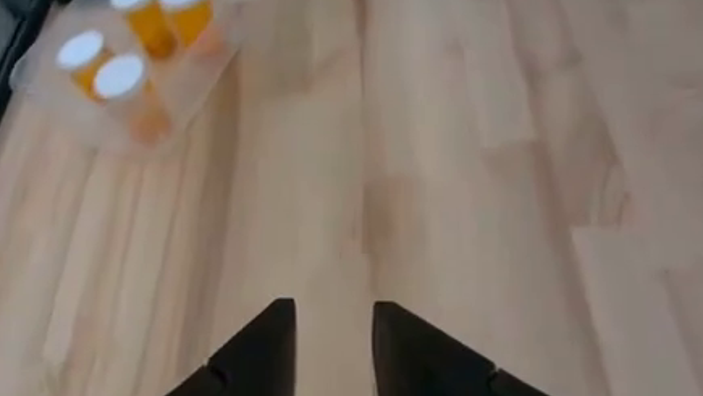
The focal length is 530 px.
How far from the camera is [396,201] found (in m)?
0.41

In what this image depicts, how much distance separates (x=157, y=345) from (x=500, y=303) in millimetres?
240

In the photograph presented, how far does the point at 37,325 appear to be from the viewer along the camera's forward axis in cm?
37.7

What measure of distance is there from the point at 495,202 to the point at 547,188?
38 mm

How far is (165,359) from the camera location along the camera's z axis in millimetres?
352

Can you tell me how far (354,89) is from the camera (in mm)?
479

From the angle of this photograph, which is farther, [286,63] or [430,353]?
[286,63]

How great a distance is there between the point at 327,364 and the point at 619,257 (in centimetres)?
20.5

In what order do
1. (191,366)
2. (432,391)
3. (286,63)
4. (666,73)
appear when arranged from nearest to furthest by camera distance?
(432,391), (191,366), (666,73), (286,63)

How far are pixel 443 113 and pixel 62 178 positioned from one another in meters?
0.35

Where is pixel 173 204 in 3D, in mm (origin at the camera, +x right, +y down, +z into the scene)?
(-150, 5, 430)

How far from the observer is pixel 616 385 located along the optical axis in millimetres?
316

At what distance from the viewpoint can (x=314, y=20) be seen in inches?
21.30

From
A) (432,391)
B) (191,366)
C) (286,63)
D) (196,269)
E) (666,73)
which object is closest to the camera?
(432,391)

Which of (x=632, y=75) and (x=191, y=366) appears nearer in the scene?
(x=191, y=366)

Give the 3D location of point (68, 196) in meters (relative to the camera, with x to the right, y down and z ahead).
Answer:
(-0.255, -0.002, 0.448)

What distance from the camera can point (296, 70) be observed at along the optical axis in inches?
19.80

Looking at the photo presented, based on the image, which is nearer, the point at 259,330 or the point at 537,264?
the point at 259,330

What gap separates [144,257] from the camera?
0.40m

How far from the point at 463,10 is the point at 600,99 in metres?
0.16

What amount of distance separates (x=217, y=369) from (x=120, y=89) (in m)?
0.41

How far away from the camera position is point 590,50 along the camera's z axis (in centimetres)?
47.0

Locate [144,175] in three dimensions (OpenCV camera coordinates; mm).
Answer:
(-184, -20, 451)
